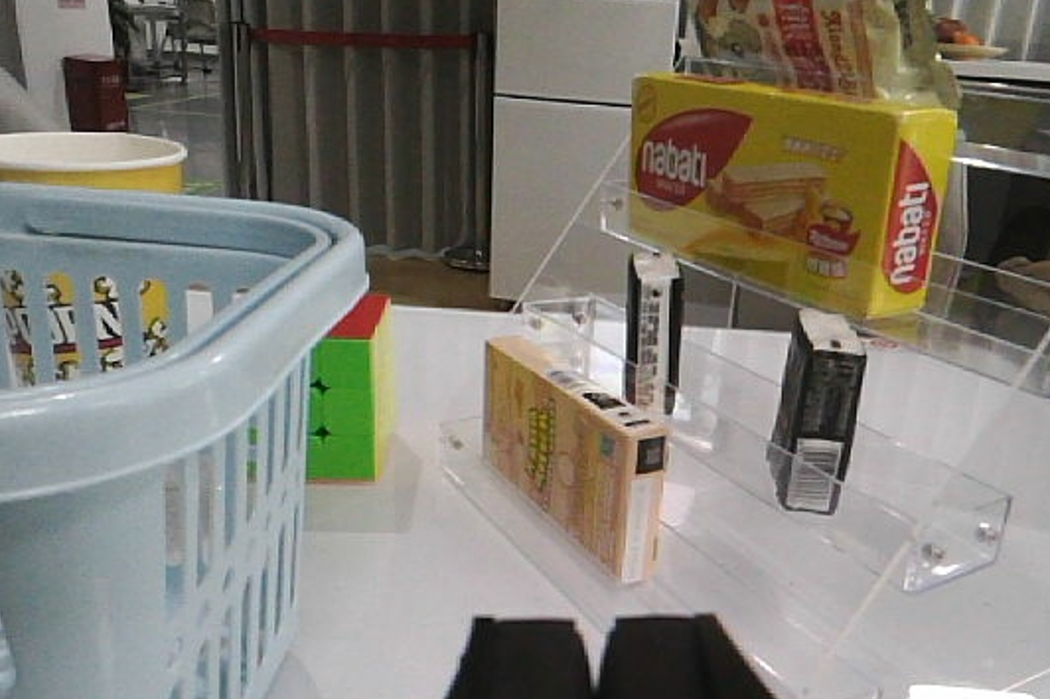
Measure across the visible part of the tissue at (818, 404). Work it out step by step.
True size ≈ 8.3 cm
Edges: (798, 510), (836, 316)
Size in the image = √((836 - 798)² + (510 - 316)²) = 198 px
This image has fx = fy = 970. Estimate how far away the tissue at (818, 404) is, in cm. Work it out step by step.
Depth = focal length × true size / size in the image = 970 × 8.3 / 198 = 40.7 cm
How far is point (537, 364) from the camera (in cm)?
53.1
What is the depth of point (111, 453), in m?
0.208
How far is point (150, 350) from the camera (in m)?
0.407
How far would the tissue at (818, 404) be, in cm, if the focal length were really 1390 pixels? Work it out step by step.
Depth = focal length × true size / size in the image = 1390 × 8.3 / 198 = 58.3 cm
